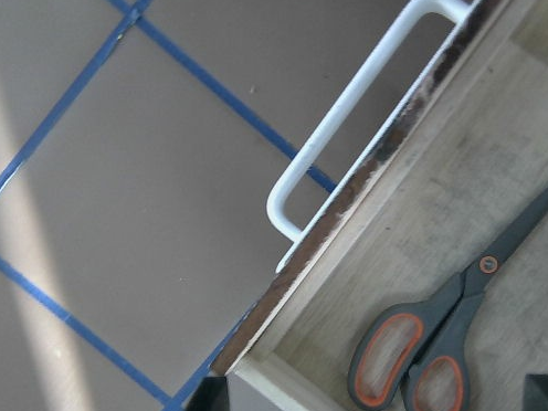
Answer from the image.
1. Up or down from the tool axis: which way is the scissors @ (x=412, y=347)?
down
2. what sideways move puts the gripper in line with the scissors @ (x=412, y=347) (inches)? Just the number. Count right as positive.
1.1
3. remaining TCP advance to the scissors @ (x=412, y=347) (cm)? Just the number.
14.3
